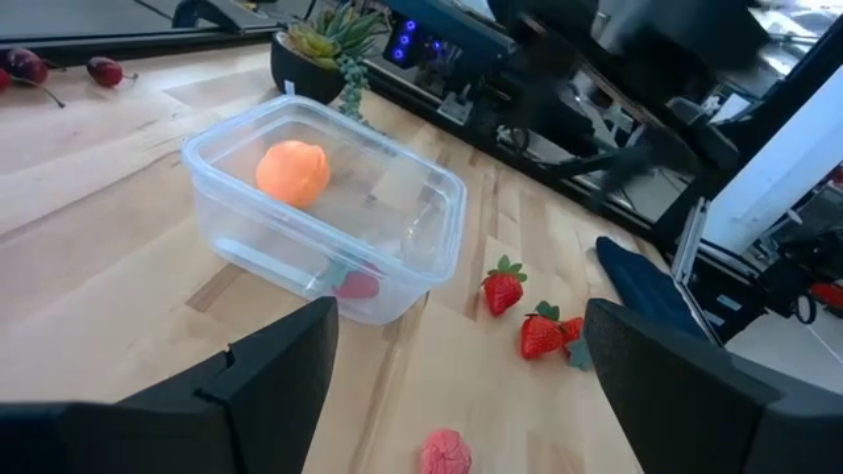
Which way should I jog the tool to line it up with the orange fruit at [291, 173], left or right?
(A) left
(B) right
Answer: A
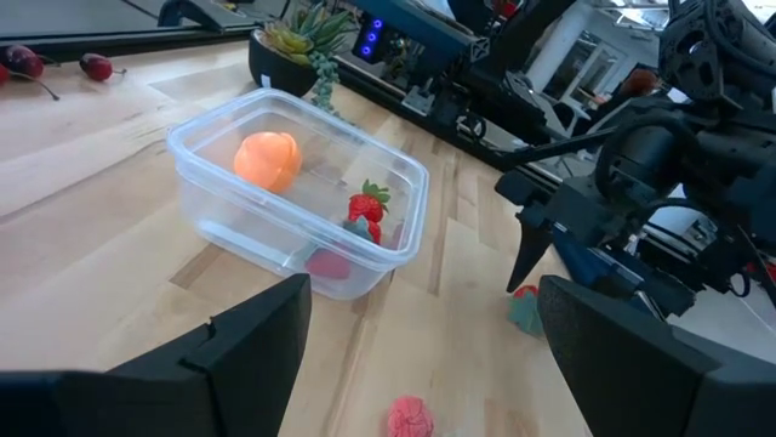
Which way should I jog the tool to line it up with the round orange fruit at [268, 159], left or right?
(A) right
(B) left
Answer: B
